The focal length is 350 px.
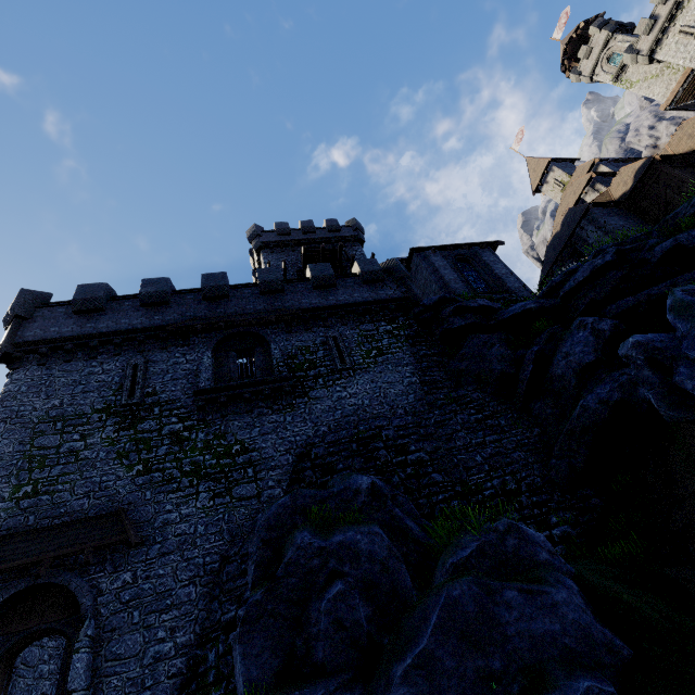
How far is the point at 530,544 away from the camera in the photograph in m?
8.45

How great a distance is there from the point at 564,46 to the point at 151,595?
256ft

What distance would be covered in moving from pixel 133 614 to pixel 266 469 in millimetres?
5412

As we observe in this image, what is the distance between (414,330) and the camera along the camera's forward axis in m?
19.0

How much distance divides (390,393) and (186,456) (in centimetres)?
885

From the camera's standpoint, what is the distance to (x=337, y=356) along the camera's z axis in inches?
674

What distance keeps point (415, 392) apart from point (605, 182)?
90.4 ft

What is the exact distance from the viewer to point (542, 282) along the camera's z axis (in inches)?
1115

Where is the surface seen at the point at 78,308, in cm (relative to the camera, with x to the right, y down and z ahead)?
(-1320, -189, 1706)

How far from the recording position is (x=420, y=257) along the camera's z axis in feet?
77.7

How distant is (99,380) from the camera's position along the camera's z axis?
15.2m

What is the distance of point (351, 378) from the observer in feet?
54.0

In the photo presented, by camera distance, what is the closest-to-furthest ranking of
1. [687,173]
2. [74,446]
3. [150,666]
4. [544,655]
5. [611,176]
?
[544,655] < [150,666] < [74,446] < [687,173] < [611,176]

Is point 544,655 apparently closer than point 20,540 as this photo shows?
Yes

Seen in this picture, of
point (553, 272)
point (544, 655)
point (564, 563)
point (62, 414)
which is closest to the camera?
point (544, 655)

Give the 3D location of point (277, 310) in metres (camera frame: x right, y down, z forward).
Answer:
(-3.74, -2.00, 18.53)

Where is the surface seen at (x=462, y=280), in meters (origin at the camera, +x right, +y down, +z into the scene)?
(7.36, -4.29, 22.33)

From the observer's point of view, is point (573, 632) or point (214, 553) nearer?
point (573, 632)

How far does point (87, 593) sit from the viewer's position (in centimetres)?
1021

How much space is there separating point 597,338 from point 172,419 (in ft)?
57.4

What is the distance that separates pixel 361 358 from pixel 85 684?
1382 centimetres

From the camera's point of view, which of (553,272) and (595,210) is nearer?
(595,210)

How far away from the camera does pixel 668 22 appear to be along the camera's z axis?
38812mm
